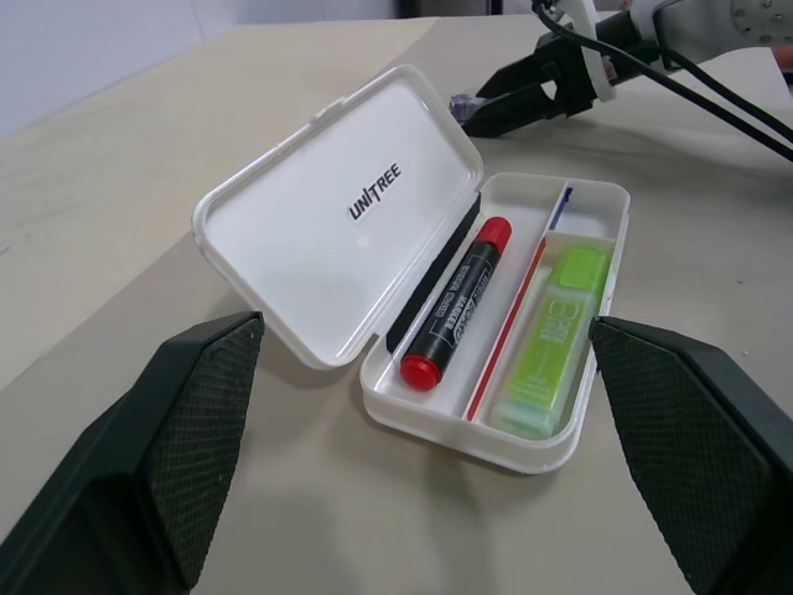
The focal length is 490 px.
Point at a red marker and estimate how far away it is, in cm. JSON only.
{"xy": [457, 304], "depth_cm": 22.8}
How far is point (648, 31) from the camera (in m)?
0.31
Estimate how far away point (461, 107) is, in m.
0.38
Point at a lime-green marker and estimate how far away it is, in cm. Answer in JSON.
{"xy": [552, 336], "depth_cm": 20.6}
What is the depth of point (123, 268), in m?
0.33
